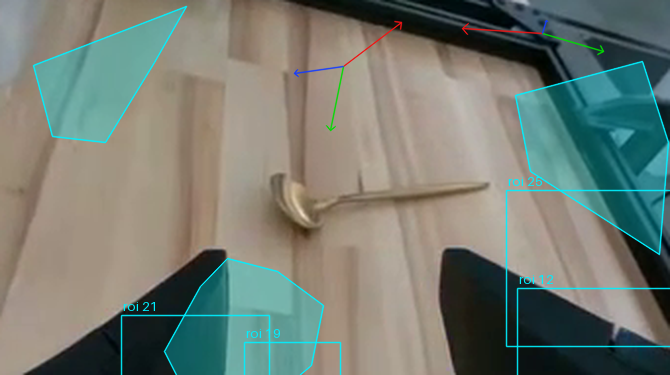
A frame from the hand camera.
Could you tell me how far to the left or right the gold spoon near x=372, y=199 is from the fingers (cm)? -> 4.3 centimeters to the right
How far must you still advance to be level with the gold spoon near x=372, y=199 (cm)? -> 26.7 centimeters
